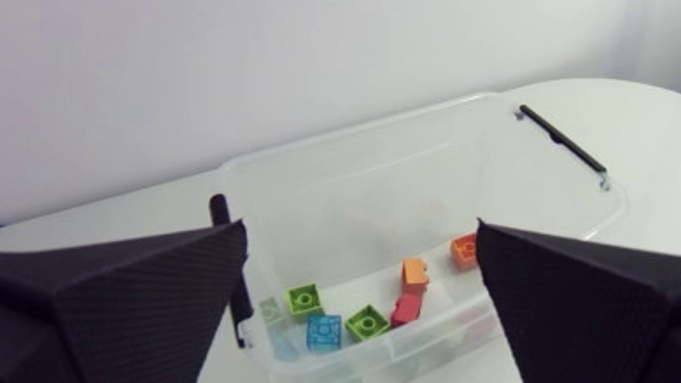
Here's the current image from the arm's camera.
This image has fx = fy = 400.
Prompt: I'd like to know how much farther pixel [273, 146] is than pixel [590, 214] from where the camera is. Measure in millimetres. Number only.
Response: 334

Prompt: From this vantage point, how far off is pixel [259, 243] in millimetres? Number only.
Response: 346

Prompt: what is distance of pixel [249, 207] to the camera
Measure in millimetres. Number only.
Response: 329

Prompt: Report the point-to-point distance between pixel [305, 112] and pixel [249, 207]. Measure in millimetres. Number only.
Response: 300

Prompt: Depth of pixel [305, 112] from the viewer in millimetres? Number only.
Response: 597

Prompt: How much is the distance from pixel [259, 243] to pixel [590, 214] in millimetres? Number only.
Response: 283

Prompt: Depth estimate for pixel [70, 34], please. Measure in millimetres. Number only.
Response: 391

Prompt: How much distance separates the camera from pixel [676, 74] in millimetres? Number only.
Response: 998

